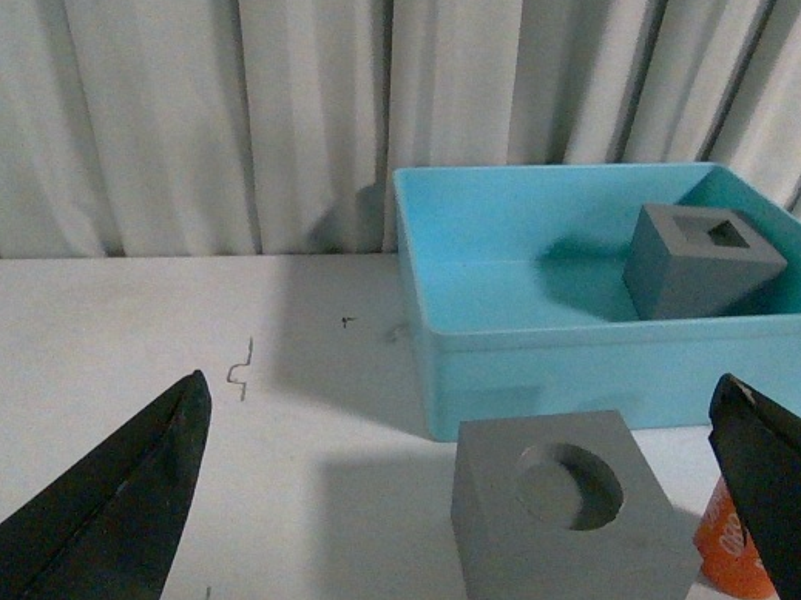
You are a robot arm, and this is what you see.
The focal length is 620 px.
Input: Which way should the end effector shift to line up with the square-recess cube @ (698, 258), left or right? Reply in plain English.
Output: I'd say right.
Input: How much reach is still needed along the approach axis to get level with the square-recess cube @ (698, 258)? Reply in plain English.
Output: Close to 325 millimetres.
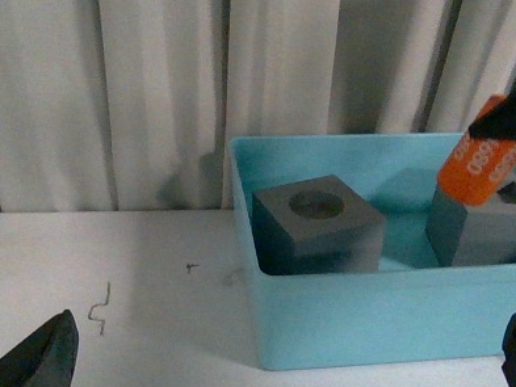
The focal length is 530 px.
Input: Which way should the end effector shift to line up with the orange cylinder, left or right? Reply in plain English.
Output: I'd say right.
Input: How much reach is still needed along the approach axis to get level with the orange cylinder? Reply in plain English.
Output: Close to 303 millimetres.
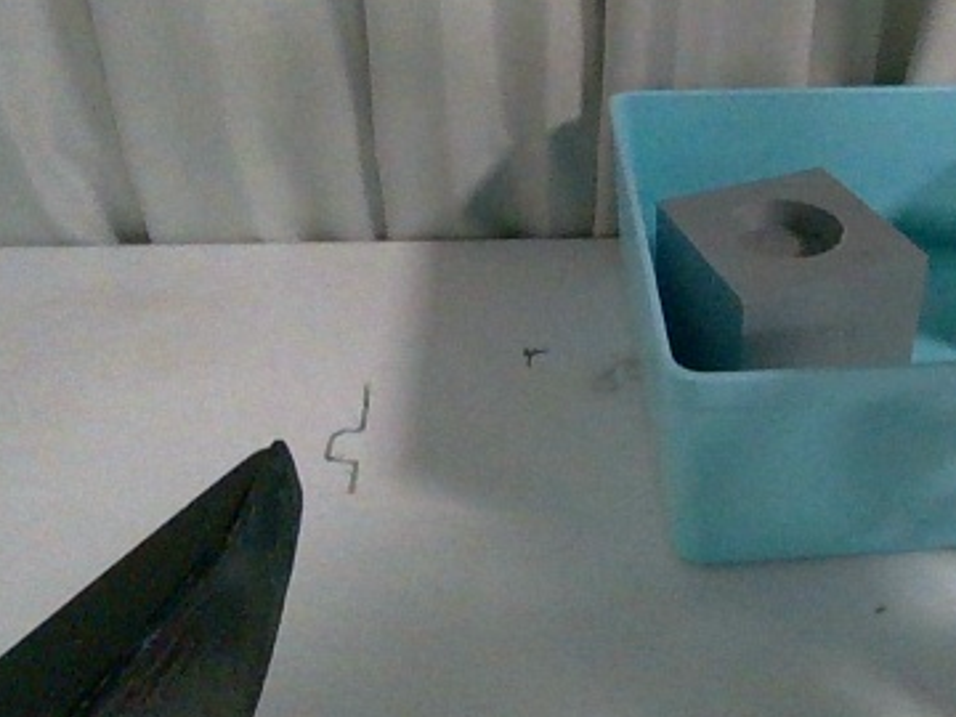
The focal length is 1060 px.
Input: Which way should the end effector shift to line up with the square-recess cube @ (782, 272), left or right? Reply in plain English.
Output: I'd say right.
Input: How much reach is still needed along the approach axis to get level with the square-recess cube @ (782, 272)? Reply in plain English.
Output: Close to 298 millimetres.
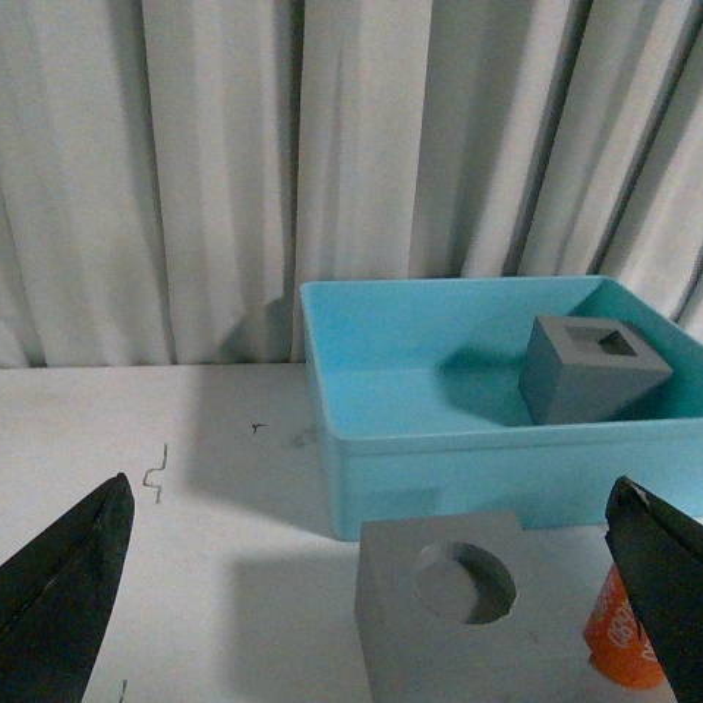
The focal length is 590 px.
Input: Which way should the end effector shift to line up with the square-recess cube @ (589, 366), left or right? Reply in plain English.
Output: I'd say right.
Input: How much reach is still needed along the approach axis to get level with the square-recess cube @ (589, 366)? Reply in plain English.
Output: Close to 327 millimetres.
